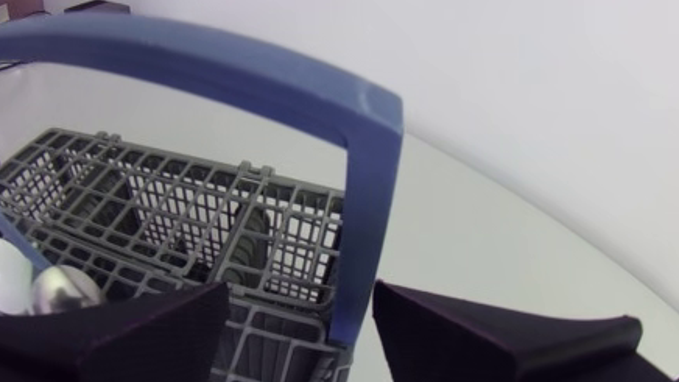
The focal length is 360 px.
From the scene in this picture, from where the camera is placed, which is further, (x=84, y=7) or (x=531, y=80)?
(x=84, y=7)

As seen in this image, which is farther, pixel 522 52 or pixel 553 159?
pixel 553 159

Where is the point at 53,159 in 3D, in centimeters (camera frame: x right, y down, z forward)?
(-17.8, -2.1, 16.9)

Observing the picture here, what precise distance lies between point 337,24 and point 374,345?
1.381 feet

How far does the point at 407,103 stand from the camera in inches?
18.70

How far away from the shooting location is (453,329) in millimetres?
70

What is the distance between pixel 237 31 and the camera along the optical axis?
58.7 centimetres

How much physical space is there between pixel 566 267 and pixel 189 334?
40.0cm

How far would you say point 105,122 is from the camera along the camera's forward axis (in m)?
0.388

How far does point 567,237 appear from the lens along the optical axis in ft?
1.239

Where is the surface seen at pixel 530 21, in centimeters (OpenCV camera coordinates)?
(21.9, -19.0, 32.5)

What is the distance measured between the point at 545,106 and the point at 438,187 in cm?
16.8

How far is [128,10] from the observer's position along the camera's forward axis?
68.1 centimetres

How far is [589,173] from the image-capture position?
0.361 meters

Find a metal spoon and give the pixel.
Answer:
[63, 292]

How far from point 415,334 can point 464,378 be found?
25 millimetres

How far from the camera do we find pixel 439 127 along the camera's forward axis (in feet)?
1.520

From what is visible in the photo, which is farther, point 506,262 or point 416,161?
point 416,161
